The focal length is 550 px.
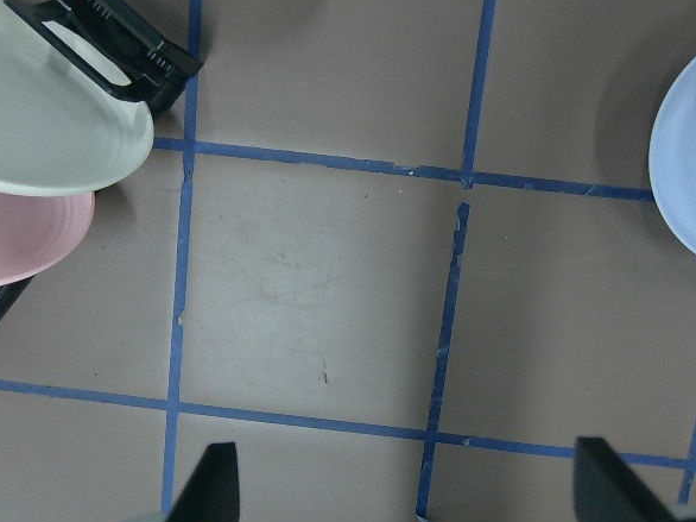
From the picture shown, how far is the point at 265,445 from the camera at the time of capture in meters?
0.520

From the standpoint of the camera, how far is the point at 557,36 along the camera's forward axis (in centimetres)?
44.6

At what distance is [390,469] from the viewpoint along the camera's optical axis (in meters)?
0.518

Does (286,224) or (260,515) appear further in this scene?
(260,515)

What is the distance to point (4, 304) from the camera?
1.641 ft

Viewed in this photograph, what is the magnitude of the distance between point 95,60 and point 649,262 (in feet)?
1.613

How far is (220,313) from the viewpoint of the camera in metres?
0.500

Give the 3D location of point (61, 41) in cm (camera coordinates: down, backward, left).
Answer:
(-16.2, -40.6, 21.1)

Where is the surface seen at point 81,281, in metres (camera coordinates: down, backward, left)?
(0.018, -0.501, 0.240)

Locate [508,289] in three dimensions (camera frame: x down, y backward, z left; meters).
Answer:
(0.025, -0.483, -0.142)

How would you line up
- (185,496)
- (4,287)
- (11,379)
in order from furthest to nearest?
(11,379), (4,287), (185,496)

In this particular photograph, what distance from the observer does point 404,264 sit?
0.484m

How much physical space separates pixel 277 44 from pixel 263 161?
3.80 inches

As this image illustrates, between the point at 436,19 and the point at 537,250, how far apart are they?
0.694ft

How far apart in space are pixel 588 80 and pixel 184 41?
33.7 centimetres

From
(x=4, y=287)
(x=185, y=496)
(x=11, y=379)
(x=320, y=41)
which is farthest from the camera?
(x=11, y=379)

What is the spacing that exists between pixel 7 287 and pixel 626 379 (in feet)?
1.825

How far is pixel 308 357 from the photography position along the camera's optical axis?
0.503m

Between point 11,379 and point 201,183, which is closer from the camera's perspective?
point 201,183

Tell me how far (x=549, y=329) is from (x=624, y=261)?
0.287 ft

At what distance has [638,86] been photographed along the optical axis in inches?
17.70

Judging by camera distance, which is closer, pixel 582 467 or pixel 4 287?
pixel 582 467

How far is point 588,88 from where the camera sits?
452 millimetres
